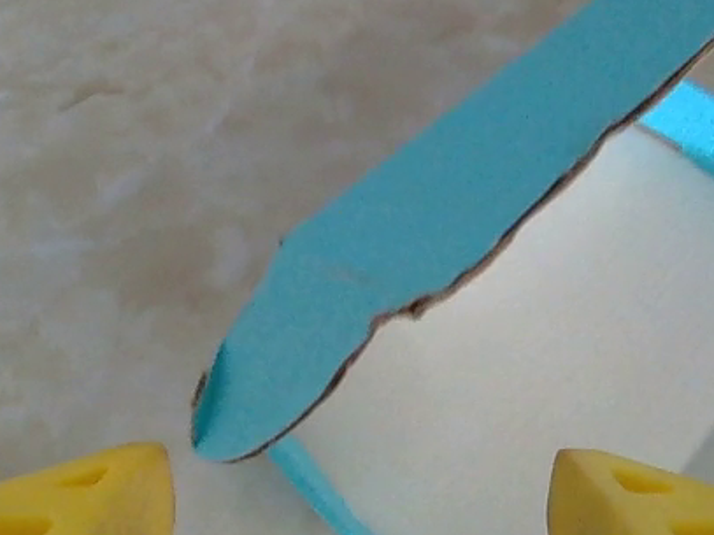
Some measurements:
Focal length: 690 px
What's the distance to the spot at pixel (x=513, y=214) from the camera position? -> Around 10.9 cm.
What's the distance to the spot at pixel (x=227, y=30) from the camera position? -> Around 31.5 cm.
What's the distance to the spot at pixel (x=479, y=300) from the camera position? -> Around 25.0 cm.
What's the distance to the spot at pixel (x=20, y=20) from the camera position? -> Around 31.9 cm.
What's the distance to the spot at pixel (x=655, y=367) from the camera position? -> Around 23.8 cm.
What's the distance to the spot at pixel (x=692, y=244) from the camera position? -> Around 26.1 cm.
